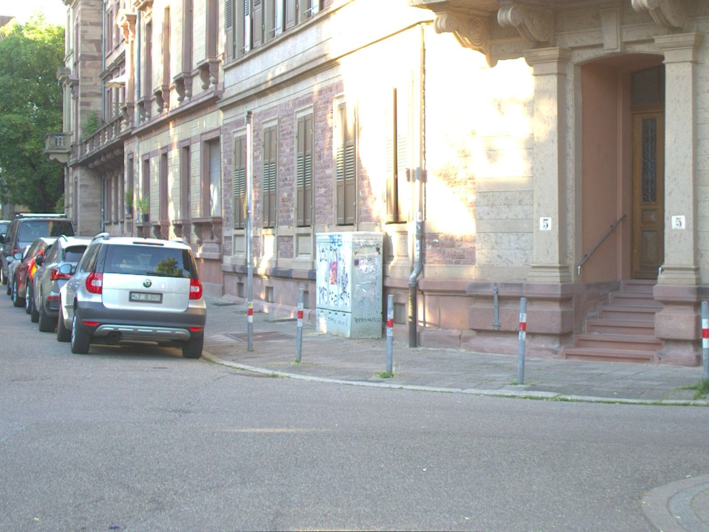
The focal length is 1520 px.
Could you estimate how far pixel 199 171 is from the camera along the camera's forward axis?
1590 inches

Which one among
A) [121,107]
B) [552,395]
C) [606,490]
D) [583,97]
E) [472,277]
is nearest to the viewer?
[606,490]

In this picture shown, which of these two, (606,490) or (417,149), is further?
(417,149)

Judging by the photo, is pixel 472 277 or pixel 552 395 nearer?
pixel 552 395

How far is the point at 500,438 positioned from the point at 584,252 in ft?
31.8

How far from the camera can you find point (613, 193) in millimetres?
20205

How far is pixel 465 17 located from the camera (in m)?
20.1

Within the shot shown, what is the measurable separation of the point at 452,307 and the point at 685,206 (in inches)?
160

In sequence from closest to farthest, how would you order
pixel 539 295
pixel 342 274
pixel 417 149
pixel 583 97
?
pixel 539 295 → pixel 583 97 → pixel 417 149 → pixel 342 274

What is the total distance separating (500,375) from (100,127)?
52.5 m

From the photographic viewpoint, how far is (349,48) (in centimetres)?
2598

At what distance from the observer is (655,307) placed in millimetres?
19479

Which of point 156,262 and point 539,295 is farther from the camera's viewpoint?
point 156,262

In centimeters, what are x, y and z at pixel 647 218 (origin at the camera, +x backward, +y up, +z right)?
(-2069, 64, 399)

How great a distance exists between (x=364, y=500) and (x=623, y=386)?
8.12 m

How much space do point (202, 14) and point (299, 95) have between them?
38.1ft

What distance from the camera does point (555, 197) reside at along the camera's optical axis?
780 inches

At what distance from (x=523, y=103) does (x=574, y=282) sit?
254 cm

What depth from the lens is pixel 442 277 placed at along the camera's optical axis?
70.3 ft

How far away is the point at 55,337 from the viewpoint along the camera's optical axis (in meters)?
19.7

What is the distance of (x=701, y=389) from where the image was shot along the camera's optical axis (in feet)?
50.9

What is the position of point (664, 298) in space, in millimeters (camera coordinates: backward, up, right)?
(-19698, -412, 4024)

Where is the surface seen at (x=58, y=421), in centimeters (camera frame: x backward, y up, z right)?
(-1075, -109, -210)
